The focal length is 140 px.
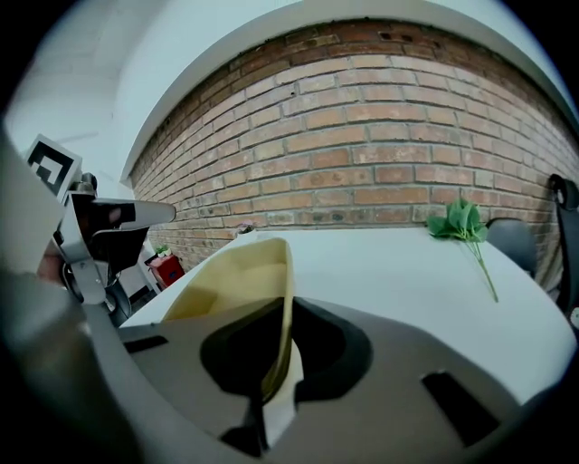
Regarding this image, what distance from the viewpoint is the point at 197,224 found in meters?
0.664

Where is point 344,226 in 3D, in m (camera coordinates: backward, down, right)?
(-0.405, -0.014, 0.170)

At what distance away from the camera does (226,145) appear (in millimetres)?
437

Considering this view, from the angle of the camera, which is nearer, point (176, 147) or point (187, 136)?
point (187, 136)

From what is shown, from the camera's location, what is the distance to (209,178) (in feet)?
1.707

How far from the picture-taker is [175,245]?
0.888m

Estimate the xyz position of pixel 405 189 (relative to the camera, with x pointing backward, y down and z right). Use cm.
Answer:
(-30.2, -11.3, 32.2)

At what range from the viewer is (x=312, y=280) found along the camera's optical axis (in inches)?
9.16

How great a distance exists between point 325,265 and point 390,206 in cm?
26.7

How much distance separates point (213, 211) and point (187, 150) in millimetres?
334

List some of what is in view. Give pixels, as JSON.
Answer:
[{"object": "container", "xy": [227, 276]}, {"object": "thin yellow wall", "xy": [285, 300]}]

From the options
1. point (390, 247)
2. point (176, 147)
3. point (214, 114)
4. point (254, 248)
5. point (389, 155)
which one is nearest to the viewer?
point (254, 248)

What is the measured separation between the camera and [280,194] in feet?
1.441

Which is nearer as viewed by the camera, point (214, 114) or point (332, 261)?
point (332, 261)

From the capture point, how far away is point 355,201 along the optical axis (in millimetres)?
366

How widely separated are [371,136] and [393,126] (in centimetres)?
7.1

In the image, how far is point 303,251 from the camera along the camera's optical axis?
0.327 m

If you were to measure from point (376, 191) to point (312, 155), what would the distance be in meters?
0.208
